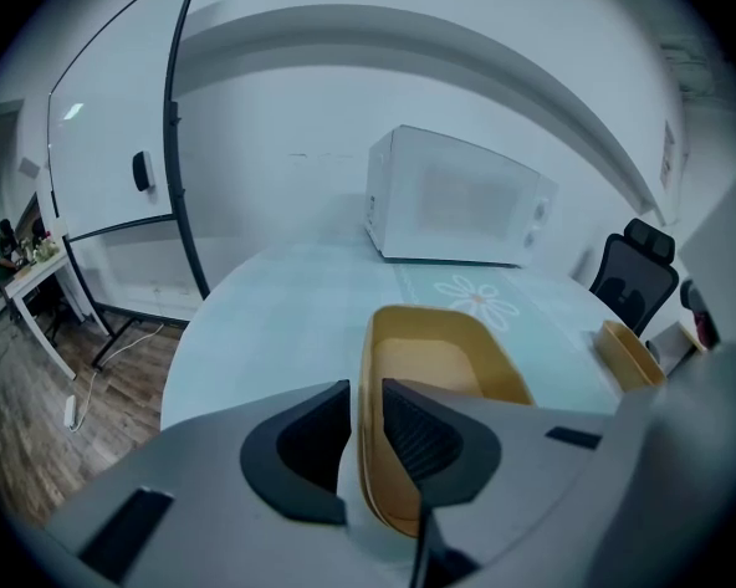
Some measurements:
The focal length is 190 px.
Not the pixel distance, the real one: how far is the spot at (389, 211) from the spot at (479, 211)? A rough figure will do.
about 19 centimetres
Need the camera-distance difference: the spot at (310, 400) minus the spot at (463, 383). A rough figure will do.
about -8 centimetres
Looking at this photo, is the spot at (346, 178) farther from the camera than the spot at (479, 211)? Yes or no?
yes
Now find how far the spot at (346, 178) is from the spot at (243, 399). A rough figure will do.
about 71 centimetres
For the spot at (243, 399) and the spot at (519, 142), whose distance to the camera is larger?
the spot at (519, 142)
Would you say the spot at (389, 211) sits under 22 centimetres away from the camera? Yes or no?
no
